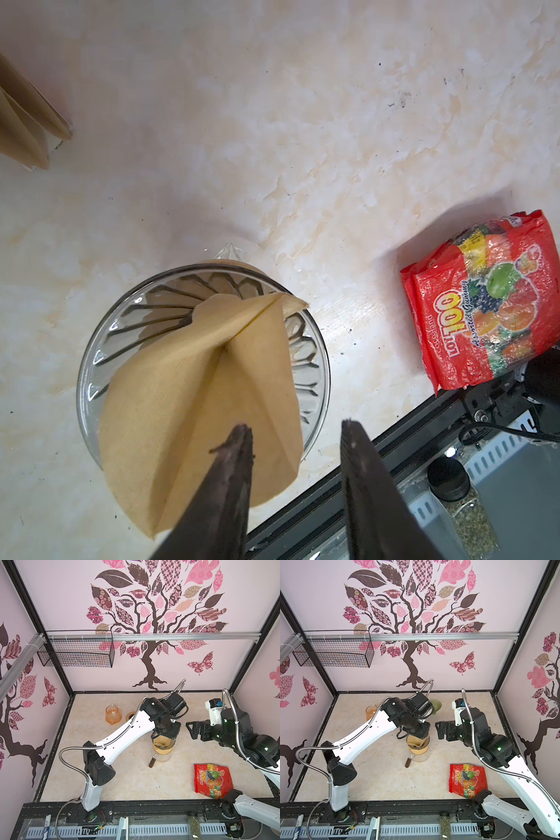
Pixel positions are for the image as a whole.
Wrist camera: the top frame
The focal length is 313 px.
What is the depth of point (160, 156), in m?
0.290
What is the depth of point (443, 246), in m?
0.329
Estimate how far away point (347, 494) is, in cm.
8.4
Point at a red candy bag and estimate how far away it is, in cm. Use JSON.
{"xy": [490, 306], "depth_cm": 32.6}
